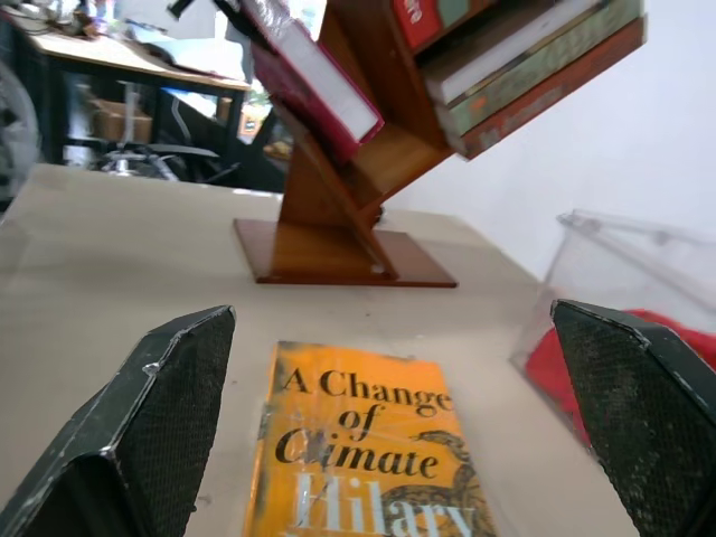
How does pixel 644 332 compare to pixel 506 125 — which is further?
pixel 506 125

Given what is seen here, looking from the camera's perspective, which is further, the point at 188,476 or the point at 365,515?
the point at 365,515

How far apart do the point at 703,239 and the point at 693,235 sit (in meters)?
0.01

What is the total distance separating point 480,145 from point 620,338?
45.0 centimetres

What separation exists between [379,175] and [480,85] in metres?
0.15

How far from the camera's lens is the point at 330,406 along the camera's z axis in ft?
1.09

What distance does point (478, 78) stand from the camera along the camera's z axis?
0.46 meters

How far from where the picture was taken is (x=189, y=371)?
7.8 centimetres

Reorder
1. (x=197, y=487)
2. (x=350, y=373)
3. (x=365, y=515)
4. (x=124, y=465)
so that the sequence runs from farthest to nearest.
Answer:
1. (x=350, y=373)
2. (x=365, y=515)
3. (x=197, y=487)
4. (x=124, y=465)

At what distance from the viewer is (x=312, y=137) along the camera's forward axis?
1.602 feet

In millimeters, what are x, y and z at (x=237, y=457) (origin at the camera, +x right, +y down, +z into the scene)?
(-80, 132, 307)

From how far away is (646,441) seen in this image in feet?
0.23

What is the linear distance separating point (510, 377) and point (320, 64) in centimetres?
37.0

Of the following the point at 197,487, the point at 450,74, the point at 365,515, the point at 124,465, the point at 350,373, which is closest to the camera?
the point at 124,465

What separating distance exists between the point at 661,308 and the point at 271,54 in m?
0.41

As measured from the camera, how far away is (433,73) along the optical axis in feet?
1.54

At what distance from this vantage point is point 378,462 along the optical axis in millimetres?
298

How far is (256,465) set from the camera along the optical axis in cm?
27.7

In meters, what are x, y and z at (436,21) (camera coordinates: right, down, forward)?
(0.088, -0.258, 0.453)

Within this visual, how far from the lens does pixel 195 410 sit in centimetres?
7.9

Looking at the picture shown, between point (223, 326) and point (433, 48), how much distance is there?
0.49m

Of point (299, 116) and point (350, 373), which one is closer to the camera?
point (350, 373)

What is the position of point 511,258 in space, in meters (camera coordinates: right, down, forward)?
(0.286, -0.019, 0.789)
